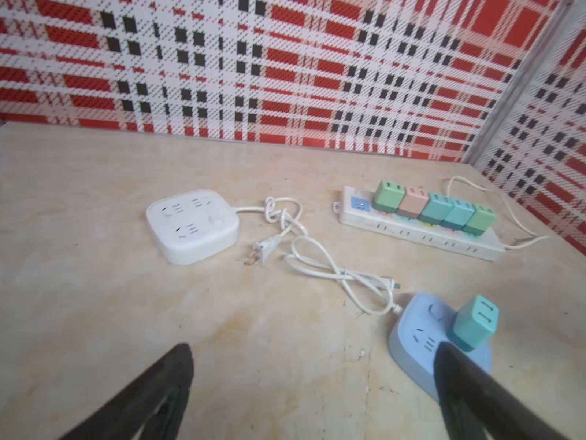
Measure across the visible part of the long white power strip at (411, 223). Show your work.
Physical size: about 30.8 cm
Edge pixels: (336, 202), (505, 249)
Size in pixels = sqrt((505 - 336)^2 + (249 - 202)^2) = 175 px
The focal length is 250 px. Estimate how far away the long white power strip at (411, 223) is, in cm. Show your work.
Depth = focal length * physical size / size in pixels = 250 * 30.8 / 175 = 44.0 cm
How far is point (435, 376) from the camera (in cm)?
9.5
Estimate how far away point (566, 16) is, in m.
0.619
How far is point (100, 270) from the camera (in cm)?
27.7
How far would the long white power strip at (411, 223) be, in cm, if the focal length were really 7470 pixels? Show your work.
Depth = focal length * physical size / size in pixels = 7470 * 30.8 / 175 = 1314.7 cm
